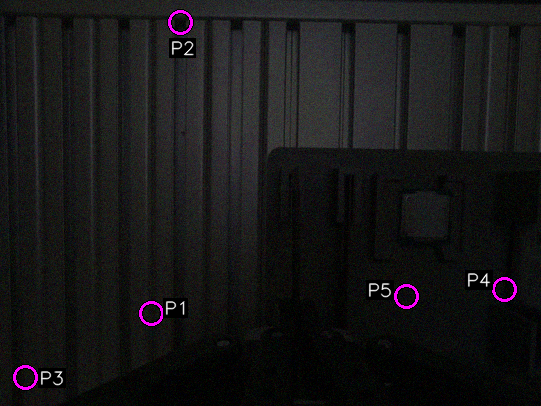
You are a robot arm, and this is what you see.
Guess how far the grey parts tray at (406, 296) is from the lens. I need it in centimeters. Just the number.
23.4
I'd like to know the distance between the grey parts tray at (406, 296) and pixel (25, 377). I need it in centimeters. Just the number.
28.4
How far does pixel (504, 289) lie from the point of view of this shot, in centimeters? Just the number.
23.4
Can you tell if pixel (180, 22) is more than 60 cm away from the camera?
No.
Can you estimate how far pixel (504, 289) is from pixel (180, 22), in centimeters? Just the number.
29.8
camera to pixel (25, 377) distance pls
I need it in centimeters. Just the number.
24.4
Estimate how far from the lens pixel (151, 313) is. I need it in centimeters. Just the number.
24.3
